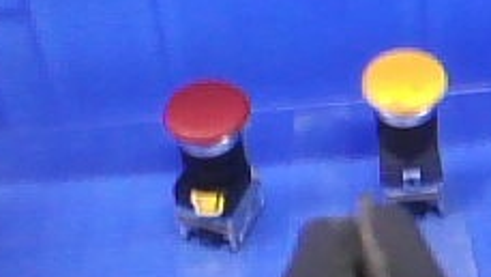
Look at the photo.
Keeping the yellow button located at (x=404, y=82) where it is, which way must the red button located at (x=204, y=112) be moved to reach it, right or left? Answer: right
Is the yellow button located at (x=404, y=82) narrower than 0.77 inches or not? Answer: nope
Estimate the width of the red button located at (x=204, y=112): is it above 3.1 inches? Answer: nope
